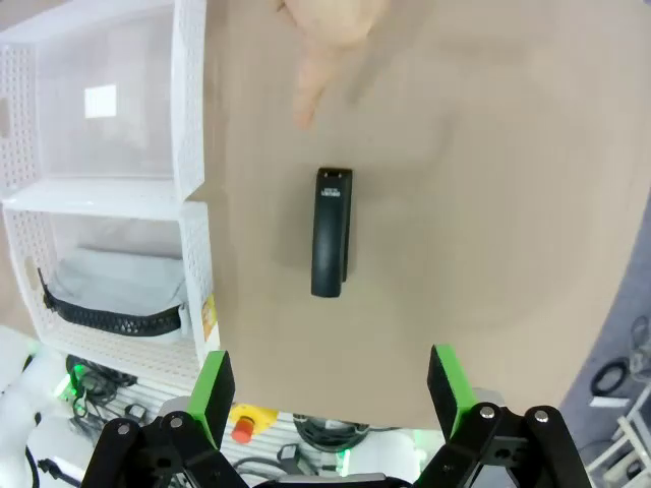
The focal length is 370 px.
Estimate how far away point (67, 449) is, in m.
0.877
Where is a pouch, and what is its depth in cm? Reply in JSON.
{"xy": [112, 295], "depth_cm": 38.1}
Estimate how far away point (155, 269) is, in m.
0.405
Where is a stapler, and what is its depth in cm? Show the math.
Location: (332, 231)
Opposite edges: (327, 297), (334, 167)
Size in the image = √((334 − 327)² + (297 − 167)²) = 130 px
Real size ≈ 12.1 cm
Distance = focal length × real size ÷ size in the image = 370 × 12.1 ÷ 130 = 34.4 cm
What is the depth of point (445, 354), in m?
0.126
